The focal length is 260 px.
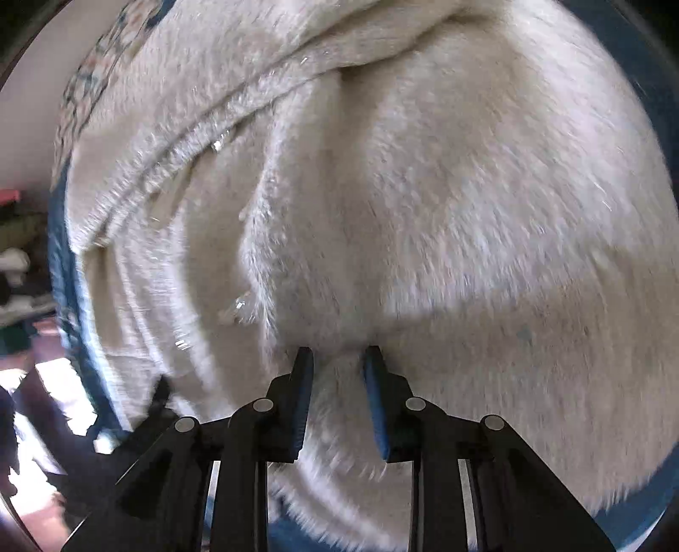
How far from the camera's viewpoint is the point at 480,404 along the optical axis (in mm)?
94

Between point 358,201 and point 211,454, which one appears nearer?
point 211,454

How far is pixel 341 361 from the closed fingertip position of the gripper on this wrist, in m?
0.023

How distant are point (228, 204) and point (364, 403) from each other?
10.8 cm

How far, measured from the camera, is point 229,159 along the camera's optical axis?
10.4 cm

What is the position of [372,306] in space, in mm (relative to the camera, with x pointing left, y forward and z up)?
(-13, 102, -7)

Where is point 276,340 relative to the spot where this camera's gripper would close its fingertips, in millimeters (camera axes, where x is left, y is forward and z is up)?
(28, -20, 14)

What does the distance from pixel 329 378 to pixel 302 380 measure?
19mm

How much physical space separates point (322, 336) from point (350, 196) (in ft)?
0.187

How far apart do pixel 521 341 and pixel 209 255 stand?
14.7 centimetres

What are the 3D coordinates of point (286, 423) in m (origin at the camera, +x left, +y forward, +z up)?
(0.016, 0.071, -0.040)

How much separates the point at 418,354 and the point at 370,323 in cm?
2.4

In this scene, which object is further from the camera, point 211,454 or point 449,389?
point 449,389

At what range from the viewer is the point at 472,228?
89mm

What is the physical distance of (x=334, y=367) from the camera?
4.22 inches

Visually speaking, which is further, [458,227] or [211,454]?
[458,227]

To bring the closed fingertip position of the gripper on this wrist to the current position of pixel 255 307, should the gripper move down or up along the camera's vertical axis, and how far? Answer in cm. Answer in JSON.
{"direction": "up", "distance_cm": 2.8}

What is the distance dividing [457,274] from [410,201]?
3.3 centimetres

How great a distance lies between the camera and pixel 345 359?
4.19 inches

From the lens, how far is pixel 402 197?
93 millimetres

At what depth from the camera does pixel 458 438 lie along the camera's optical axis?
6.0 centimetres

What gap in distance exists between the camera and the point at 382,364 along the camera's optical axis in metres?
0.095

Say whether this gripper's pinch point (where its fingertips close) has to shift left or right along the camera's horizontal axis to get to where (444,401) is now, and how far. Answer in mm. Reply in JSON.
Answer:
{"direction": "right", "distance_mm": 44}

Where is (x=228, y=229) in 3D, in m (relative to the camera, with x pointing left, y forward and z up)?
(0.050, 0.112, 0.027)

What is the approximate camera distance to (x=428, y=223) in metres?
0.094
